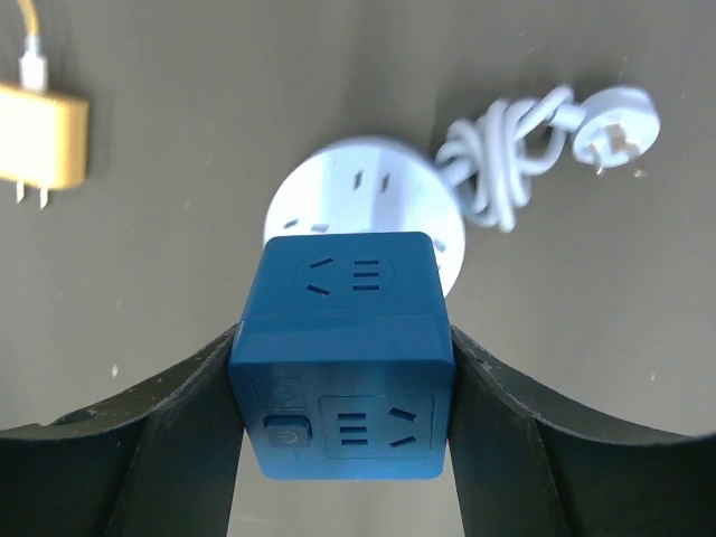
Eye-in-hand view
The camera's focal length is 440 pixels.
Operator: camera to the blue cube socket at (341,358) distance pls
I need it in millimetres. Reply in plain English.
Robot: The estimated depth of the blue cube socket at (341,358) from the camera is 106 millimetres.
Operator: Compute the depth of the round plug at (613,118) in camera coordinates. I need it in millimetres. Reply in plain English.
Robot: The round plug at (613,118) sits 203 millimetres from the camera.
Operator: Guess how far the point at (585,293) is from the lens. I need it in millimetres. Reply in plain English.
Robot: Along the camera's viewing axis, the point at (585,293) is 260 millimetres out.
Operator: Determine whether the point at (527,281) is located at a distance greater than 200 millimetres from the camera.
Robot: Yes
